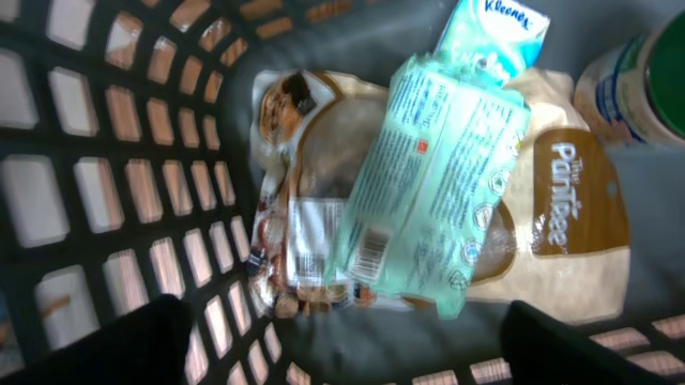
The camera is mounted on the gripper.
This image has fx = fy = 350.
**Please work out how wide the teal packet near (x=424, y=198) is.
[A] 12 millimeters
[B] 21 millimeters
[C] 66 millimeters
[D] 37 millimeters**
[C] 66 millimeters

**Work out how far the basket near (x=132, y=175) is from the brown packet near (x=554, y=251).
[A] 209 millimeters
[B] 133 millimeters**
[A] 209 millimeters

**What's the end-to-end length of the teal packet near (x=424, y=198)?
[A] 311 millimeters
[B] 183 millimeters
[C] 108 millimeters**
[C] 108 millimeters

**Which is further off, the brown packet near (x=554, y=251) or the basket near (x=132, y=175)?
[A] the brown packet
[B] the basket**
[A] the brown packet

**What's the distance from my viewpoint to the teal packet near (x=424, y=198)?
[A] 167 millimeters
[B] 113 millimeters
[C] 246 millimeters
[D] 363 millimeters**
[A] 167 millimeters

